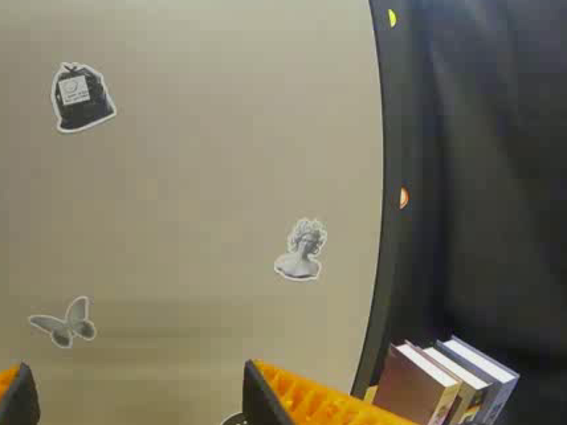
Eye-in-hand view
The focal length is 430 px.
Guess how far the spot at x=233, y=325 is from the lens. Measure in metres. Around 0.32 m.
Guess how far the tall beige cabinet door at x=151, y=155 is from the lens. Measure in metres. Around 0.27 m.
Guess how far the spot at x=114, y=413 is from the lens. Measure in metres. Around 0.30 m.
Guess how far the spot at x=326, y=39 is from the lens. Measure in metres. Around 0.30 m.
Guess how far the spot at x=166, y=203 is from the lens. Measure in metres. Around 0.28 m.
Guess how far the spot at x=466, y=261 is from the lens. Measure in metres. Around 1.05 m.
